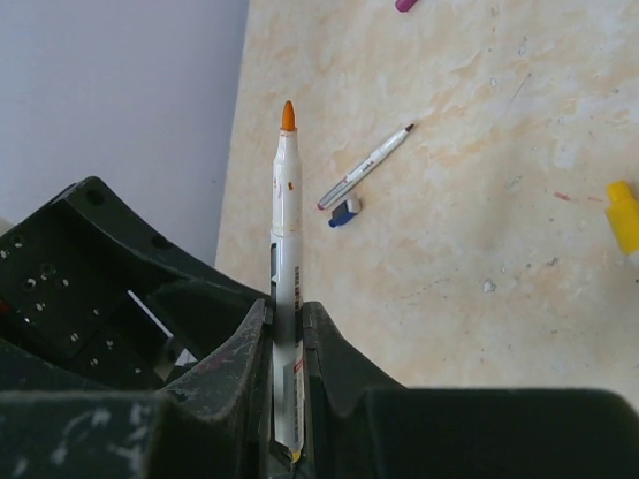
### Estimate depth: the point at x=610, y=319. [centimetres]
21.9 cm.

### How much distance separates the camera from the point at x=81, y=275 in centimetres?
18.4 cm.

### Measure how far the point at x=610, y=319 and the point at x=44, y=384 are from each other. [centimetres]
24.2 cm.

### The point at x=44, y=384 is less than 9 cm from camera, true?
No.

